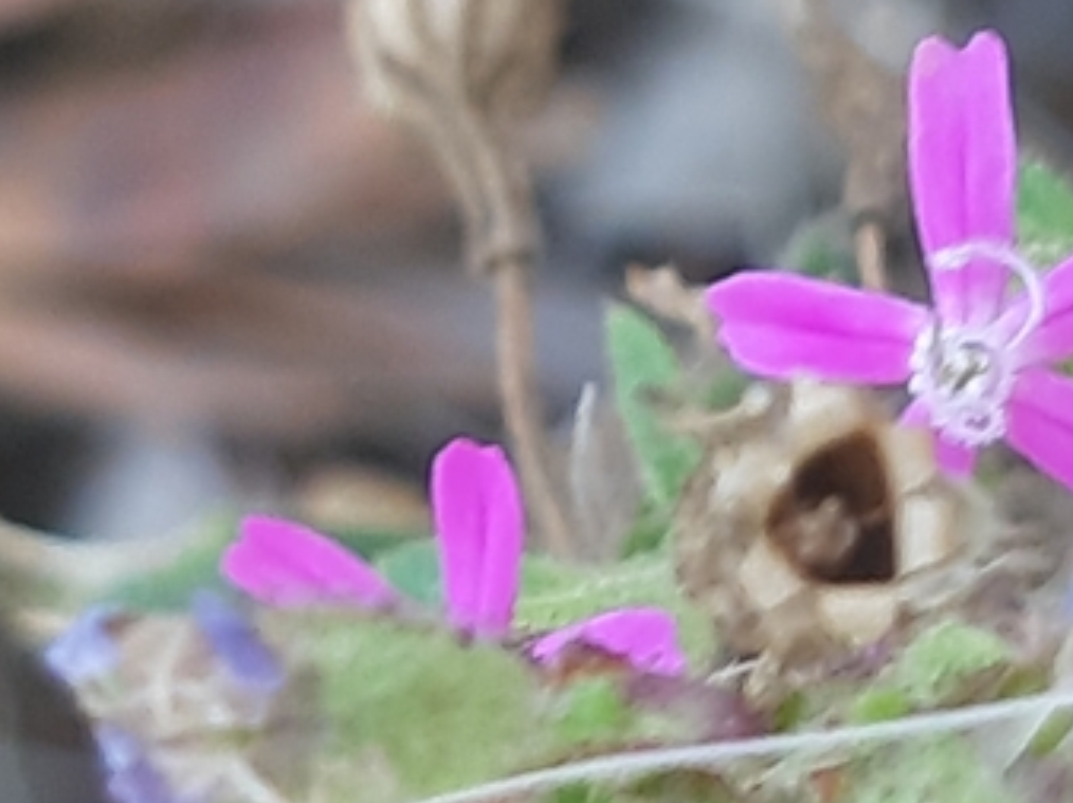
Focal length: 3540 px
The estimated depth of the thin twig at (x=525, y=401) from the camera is twelve centimetres.
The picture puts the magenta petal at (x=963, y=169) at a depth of ten centimetres.
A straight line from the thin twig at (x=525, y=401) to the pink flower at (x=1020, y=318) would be three centimetres long.
